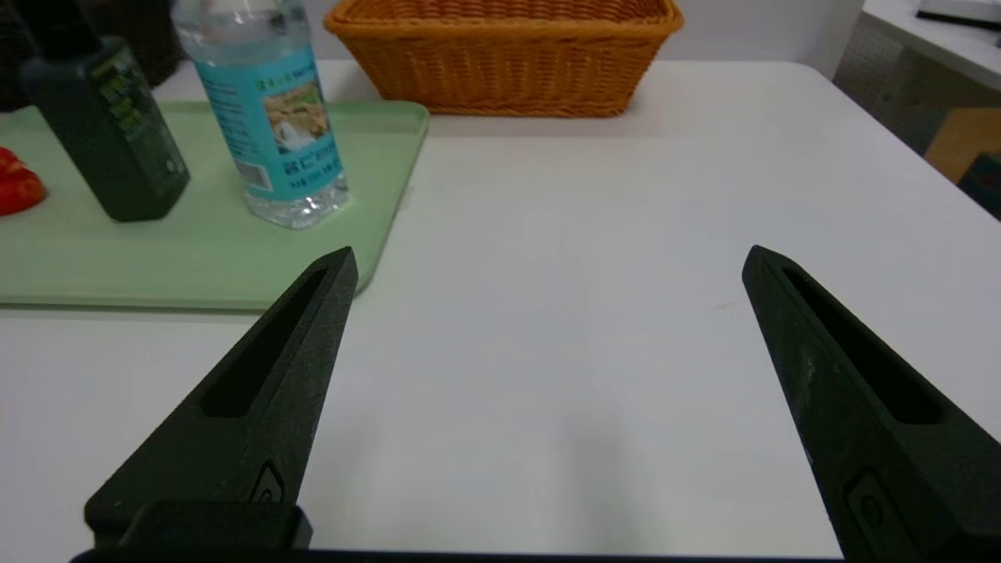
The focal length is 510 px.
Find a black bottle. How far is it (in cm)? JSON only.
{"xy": [105, 125], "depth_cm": 29.4}
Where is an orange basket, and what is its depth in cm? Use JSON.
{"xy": [505, 59], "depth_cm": 41.3}
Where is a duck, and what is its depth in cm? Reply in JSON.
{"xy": [16, 183], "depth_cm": 34.3}
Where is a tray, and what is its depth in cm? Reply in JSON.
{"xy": [195, 267], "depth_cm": 30.3}
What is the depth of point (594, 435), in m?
0.217
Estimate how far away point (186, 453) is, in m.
0.066
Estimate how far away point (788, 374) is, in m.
0.097
